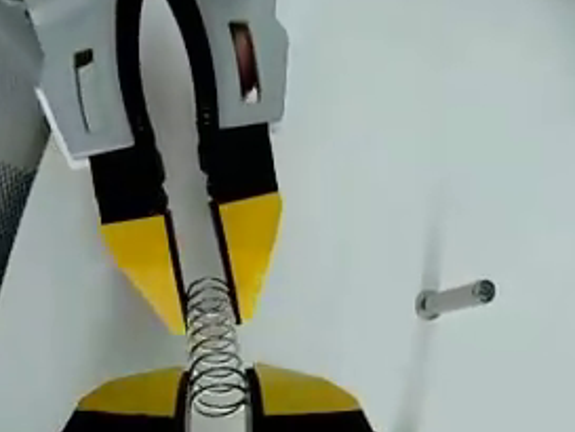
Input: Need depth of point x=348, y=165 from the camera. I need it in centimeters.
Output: 26.2 cm.
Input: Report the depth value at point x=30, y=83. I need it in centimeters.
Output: 22.4 cm.
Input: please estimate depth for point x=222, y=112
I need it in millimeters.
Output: 134 mm.
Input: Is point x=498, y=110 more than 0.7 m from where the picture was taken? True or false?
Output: False.
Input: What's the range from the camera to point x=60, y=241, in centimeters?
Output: 21.8 cm.
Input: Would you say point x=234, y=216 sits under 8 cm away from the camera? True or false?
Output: False.
